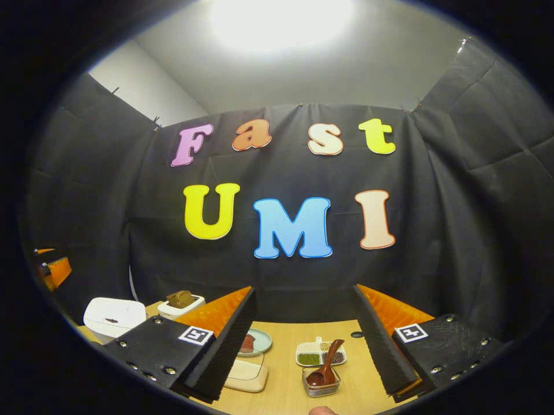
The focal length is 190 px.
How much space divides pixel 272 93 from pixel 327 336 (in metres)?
2.875

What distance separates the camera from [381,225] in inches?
29.90

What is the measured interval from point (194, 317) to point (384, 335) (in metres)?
0.108

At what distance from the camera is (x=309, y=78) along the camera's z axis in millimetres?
1783

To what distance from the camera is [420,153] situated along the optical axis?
0.768 meters

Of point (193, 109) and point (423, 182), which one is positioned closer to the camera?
point (423, 182)

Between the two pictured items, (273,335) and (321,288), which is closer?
(273,335)

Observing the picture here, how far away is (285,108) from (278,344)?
140.9 cm

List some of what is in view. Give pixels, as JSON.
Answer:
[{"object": "pale wooden table", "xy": [289, 392]}]

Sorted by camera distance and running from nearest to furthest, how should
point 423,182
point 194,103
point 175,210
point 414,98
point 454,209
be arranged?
1. point 454,209
2. point 423,182
3. point 175,210
4. point 414,98
5. point 194,103

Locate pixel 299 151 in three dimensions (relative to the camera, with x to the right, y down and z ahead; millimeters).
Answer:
(111, -334, 938)

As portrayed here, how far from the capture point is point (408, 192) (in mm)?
764

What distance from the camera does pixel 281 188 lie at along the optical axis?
894 mm

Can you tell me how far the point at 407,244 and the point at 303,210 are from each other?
53.9cm

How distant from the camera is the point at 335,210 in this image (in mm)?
827

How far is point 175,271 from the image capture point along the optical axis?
2.814 feet

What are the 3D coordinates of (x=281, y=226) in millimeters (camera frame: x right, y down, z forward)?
(22, 100, 845)

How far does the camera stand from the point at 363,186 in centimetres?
83.0
